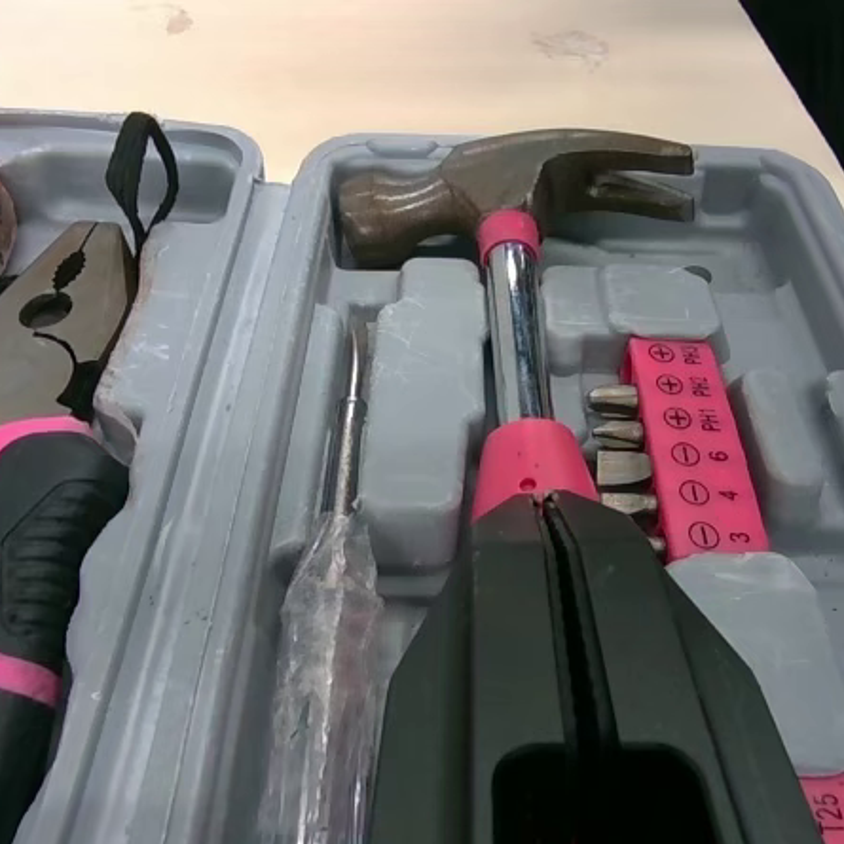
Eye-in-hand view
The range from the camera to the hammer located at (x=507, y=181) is 15.7 cm.
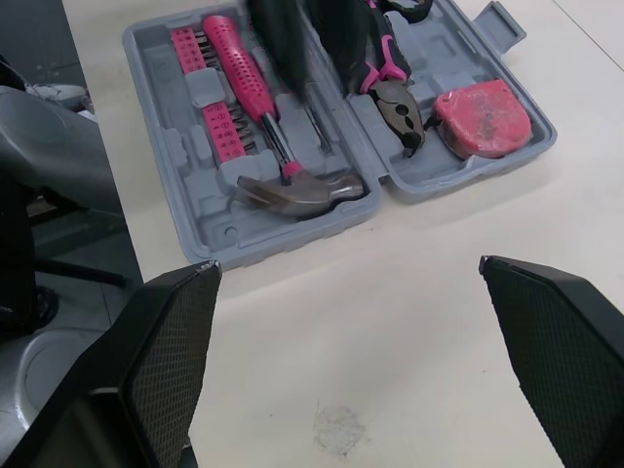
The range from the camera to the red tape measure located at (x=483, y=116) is 25.2 cm.
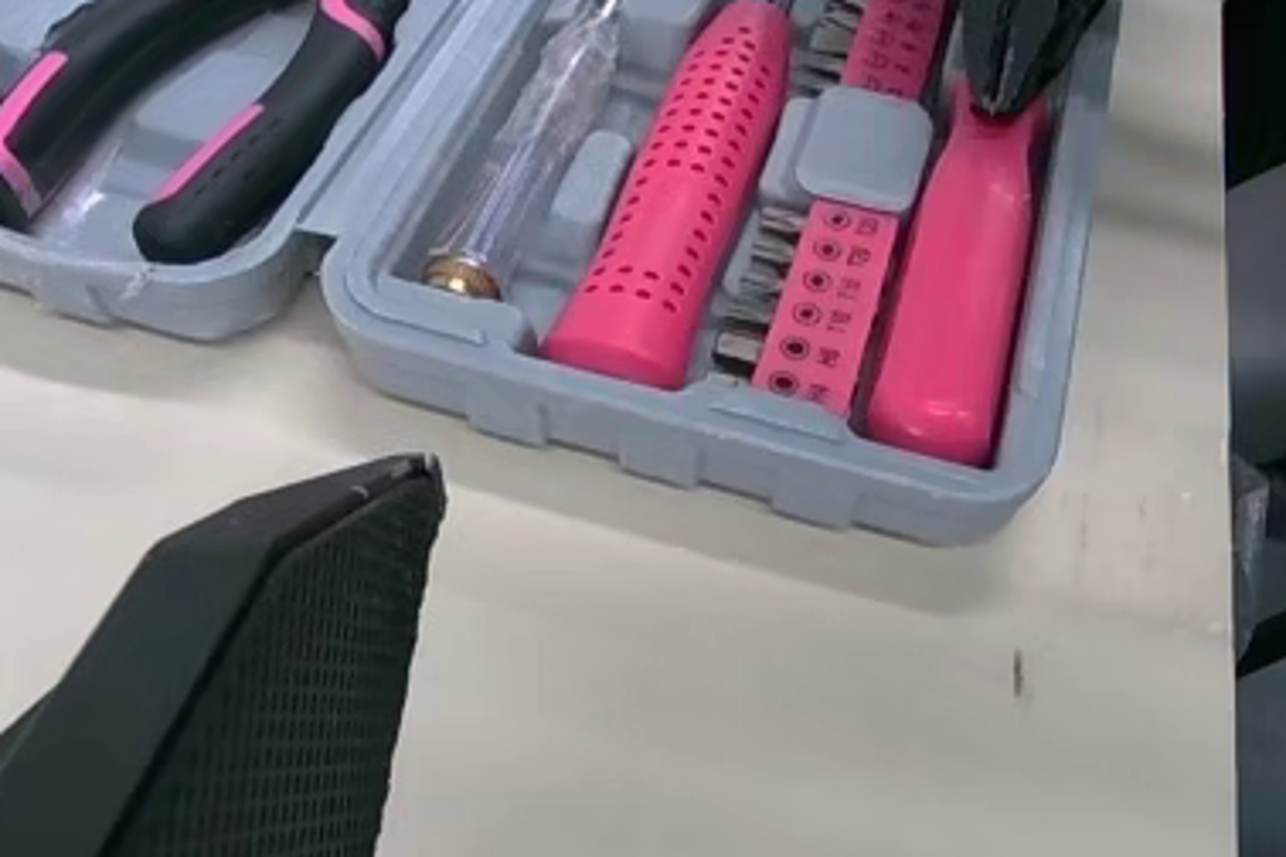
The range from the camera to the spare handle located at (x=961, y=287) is 22.7 cm.
